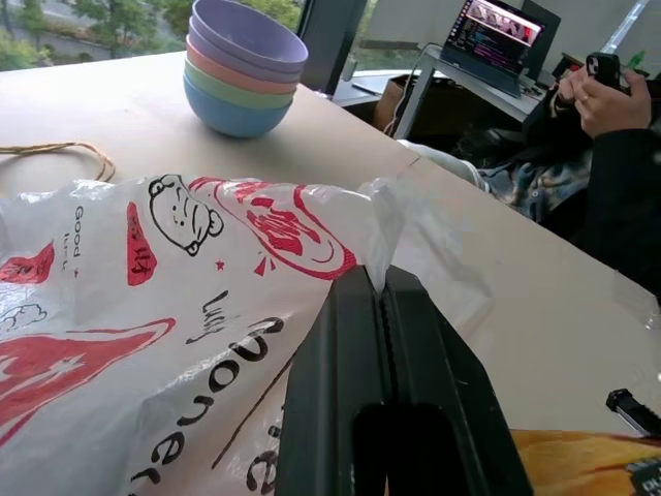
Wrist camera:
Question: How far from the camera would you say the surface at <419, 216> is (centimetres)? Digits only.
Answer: 47.1

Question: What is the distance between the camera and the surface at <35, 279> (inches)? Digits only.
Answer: 7.7

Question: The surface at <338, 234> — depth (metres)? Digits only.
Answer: 0.119

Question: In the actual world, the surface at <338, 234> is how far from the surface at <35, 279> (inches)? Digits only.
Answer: 6.5

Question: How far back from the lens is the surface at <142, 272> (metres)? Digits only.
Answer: 0.161

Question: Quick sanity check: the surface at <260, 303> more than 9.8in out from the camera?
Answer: no

